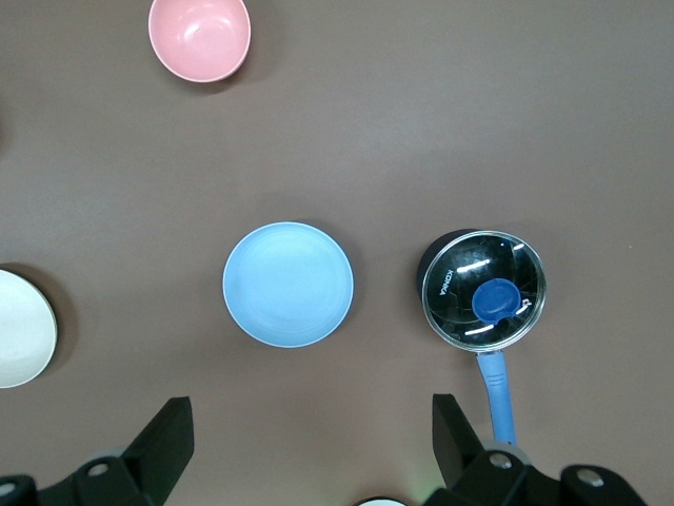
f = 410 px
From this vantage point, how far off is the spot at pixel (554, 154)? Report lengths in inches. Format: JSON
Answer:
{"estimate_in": 23.8}
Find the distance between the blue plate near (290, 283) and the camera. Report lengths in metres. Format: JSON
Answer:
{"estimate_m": 0.647}
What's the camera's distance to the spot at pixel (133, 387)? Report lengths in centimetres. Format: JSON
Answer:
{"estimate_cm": 67.8}
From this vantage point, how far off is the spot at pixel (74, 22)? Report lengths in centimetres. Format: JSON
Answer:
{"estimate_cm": 58.6}
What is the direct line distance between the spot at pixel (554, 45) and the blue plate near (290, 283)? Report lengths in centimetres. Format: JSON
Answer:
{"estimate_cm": 52.2}
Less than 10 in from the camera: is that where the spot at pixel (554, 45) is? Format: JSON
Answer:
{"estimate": false}
